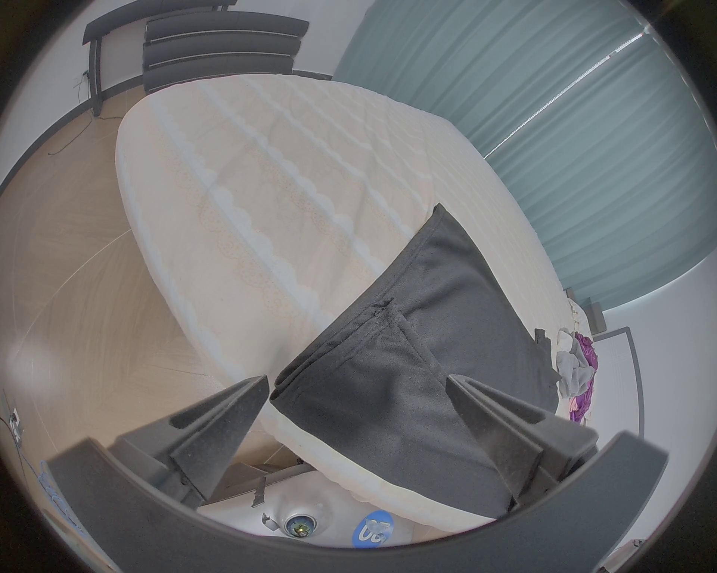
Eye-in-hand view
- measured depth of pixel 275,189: 16.1 centimetres.
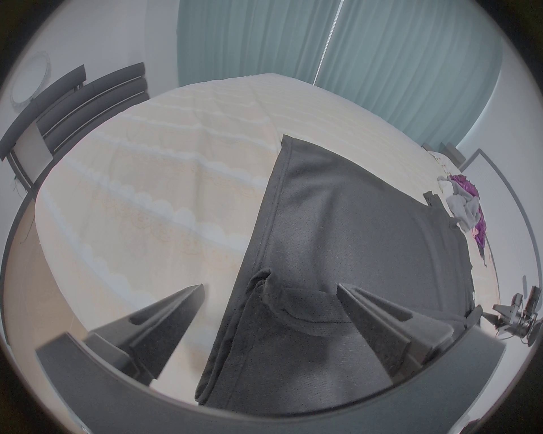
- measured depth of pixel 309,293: 10.7 centimetres.
